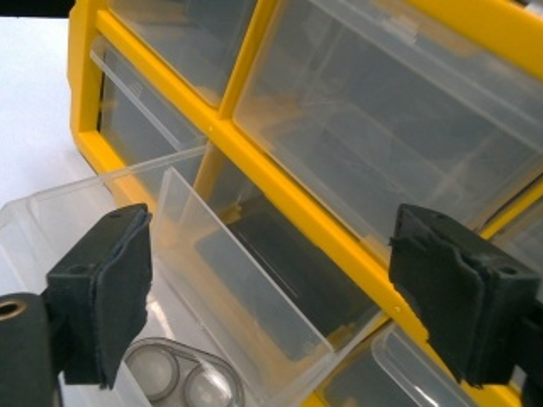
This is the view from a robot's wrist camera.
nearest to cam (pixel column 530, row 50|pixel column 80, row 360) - pixel column 80, row 360
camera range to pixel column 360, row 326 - 15.9 cm
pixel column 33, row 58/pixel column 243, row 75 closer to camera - pixel column 243, row 75
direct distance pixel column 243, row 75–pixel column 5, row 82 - 28.0 cm
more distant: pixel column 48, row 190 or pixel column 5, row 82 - pixel column 5, row 82
